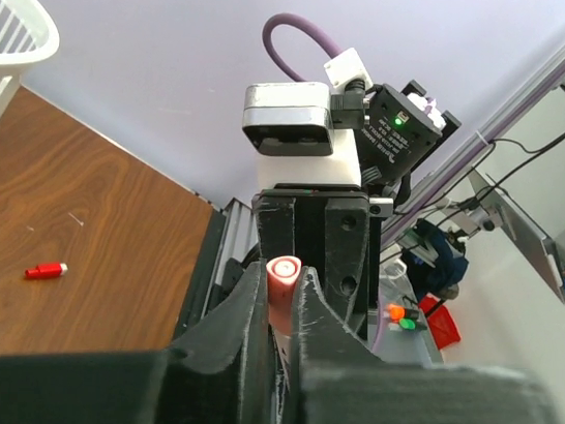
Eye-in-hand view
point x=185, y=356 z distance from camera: 7 cm
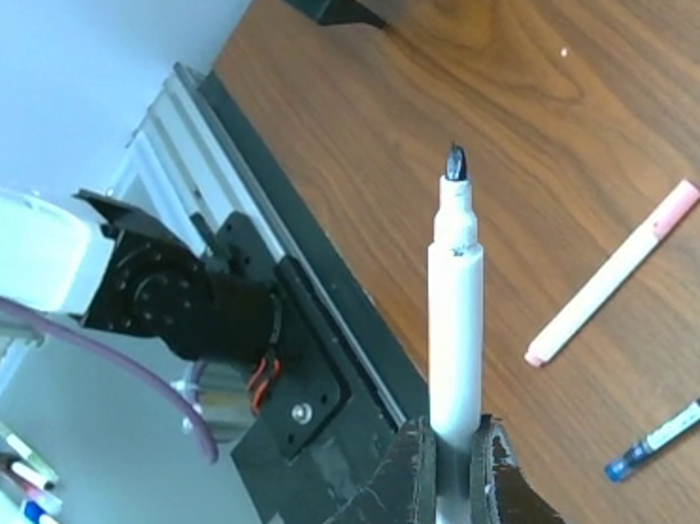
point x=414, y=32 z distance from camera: 52 cm
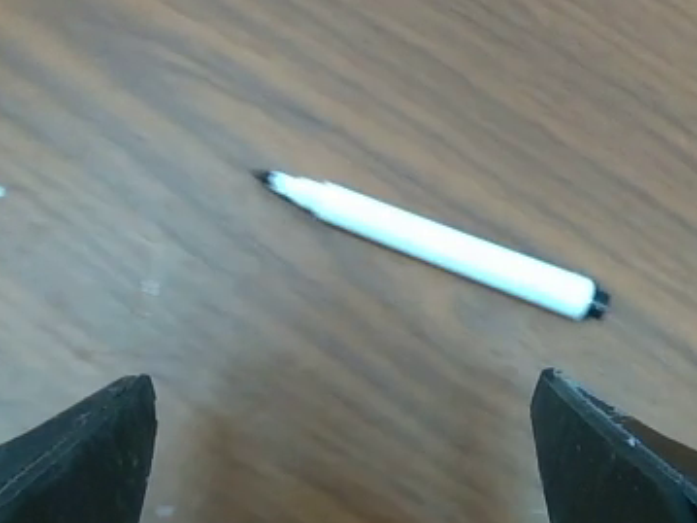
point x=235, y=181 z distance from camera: 18 cm
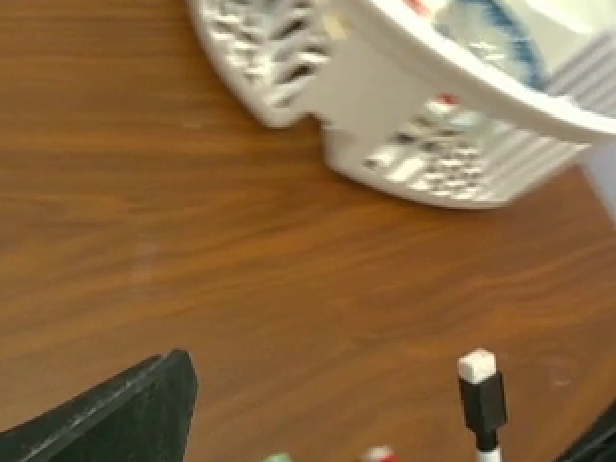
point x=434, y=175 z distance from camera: 64 cm
